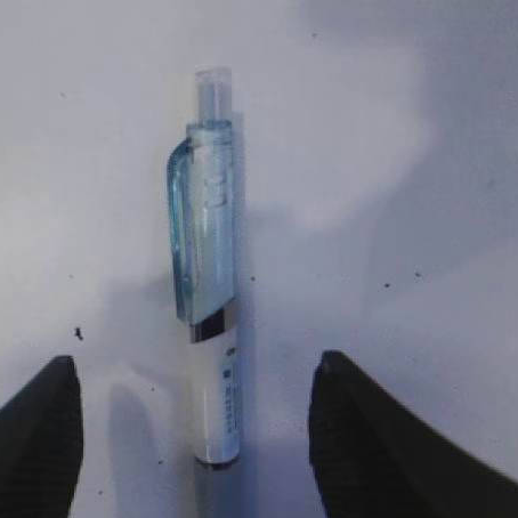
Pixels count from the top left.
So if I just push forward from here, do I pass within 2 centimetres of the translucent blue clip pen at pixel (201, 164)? No.
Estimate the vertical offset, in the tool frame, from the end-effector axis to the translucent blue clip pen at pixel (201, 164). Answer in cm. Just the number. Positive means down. -3.7
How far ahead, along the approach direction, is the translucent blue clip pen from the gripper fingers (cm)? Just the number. 3.2
